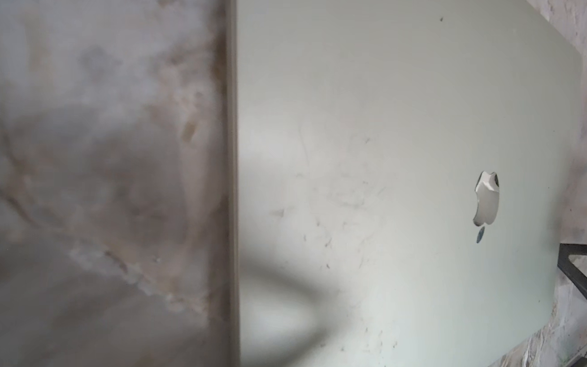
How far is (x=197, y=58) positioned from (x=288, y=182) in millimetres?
41

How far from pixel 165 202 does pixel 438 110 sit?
12.2 cm

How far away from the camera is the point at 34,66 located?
71mm

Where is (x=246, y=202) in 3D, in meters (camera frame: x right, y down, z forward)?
(-0.014, 0.006, 0.092)

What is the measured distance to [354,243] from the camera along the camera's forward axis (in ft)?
0.378

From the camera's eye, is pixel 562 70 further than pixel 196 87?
Yes

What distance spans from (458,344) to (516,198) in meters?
0.101

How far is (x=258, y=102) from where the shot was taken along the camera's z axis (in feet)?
0.307

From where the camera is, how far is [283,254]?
3.90 inches

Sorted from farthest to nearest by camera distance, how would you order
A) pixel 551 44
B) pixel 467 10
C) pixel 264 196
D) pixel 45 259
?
pixel 551 44 > pixel 467 10 > pixel 264 196 > pixel 45 259

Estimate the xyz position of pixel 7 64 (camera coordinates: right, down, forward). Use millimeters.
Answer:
(-59, -23, 69)

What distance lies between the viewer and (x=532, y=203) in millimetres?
219

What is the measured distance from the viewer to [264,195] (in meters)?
0.095

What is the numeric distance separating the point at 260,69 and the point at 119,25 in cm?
3.5

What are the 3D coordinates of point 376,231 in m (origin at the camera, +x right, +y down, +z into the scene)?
(0.034, 0.019, 0.122)

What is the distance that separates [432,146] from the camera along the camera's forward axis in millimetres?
140

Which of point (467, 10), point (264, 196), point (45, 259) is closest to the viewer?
point (45, 259)

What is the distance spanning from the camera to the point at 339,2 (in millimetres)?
108

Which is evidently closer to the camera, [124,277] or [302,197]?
[124,277]

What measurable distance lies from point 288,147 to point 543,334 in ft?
1.164

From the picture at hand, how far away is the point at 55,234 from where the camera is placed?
0.237 ft

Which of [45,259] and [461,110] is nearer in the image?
[45,259]

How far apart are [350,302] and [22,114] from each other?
0.360 ft
